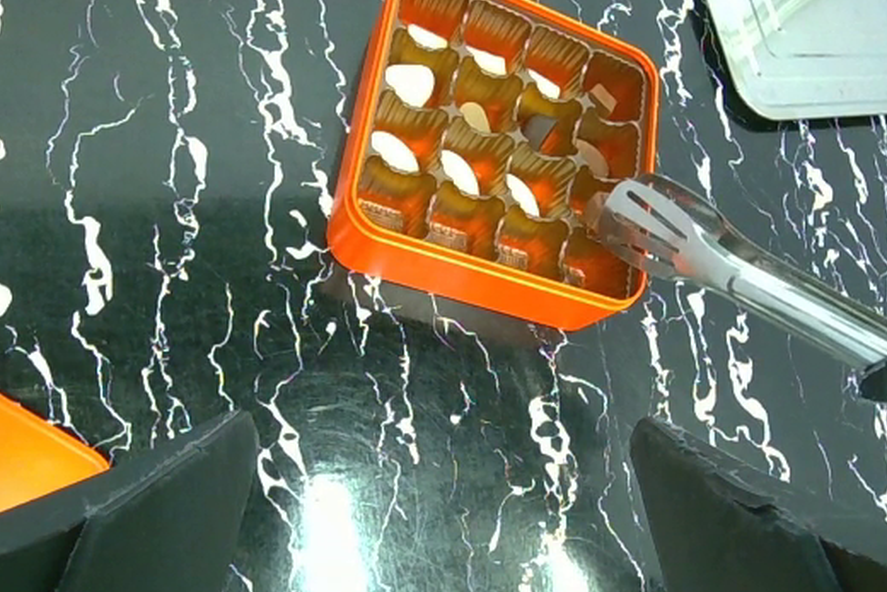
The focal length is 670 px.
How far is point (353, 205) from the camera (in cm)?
34.1
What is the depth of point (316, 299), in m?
0.381
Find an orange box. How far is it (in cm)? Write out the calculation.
Position in the image: (490, 62)
Opposite edges: (469, 303), (551, 11)
Span in the image = sqrt((551 - 469)**2 + (303 - 11)**2) = 303 px
Actual span ~ 19.4 cm
Distance from the camera = focal length * actual span / span in the image = 670 * 19.4 / 303 = 42.9 cm
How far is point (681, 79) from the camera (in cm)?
52.9
